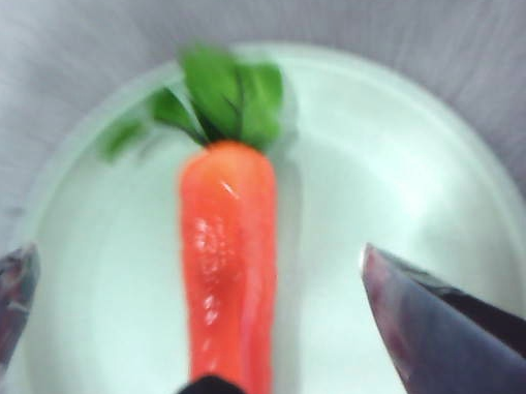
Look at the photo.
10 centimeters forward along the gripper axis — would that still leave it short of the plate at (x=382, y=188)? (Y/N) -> N
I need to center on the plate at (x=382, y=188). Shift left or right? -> right
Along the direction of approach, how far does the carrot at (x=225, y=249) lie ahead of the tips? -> approximately 3.0 centimeters
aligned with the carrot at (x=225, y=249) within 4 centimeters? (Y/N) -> Y
